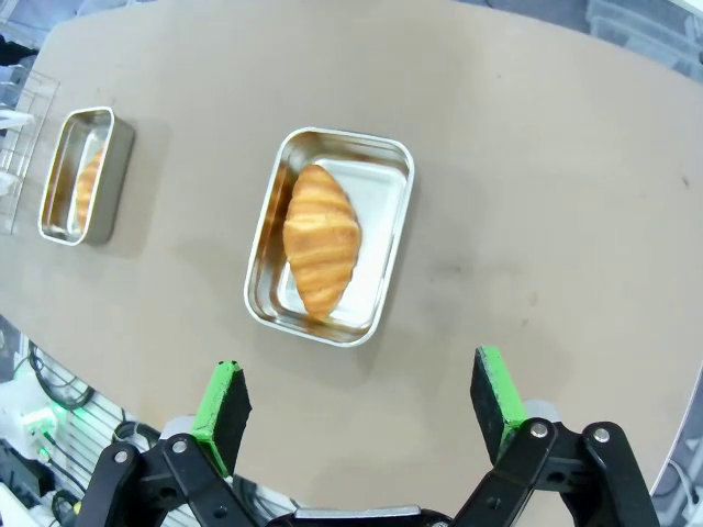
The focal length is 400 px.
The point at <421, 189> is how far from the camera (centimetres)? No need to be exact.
38 cm from the camera.
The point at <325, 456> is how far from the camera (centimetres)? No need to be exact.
39 cm from the camera.
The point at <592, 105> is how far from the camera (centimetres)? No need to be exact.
34 cm from the camera.
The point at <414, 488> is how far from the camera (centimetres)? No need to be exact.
37 cm from the camera.
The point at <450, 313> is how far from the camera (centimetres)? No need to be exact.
37 cm from the camera.
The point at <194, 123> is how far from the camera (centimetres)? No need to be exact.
44 cm from the camera.
